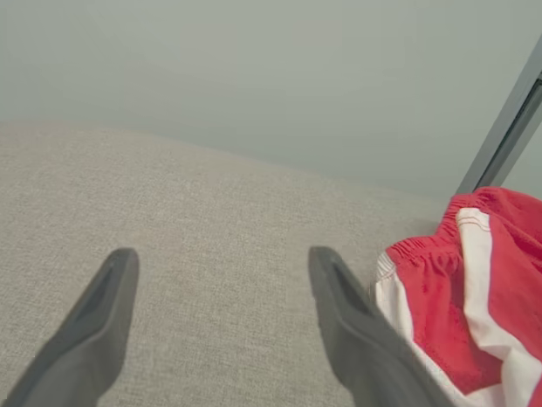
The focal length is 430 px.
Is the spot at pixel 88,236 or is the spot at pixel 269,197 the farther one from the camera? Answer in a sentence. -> As for the spot at pixel 88,236 and the spot at pixel 269,197, the farther away is the spot at pixel 269,197.
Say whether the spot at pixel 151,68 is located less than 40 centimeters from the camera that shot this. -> nope
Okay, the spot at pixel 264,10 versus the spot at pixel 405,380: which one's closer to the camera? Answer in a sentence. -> Of the spot at pixel 264,10 and the spot at pixel 405,380, the shallower in depth is the spot at pixel 405,380.
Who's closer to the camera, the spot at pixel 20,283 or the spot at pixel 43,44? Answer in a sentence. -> From the camera's viewpoint, the closer of the spot at pixel 20,283 and the spot at pixel 43,44 is the spot at pixel 20,283.
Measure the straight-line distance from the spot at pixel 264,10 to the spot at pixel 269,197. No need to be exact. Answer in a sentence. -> The 3D distance between the spot at pixel 264,10 and the spot at pixel 269,197 comes to 38 centimeters.
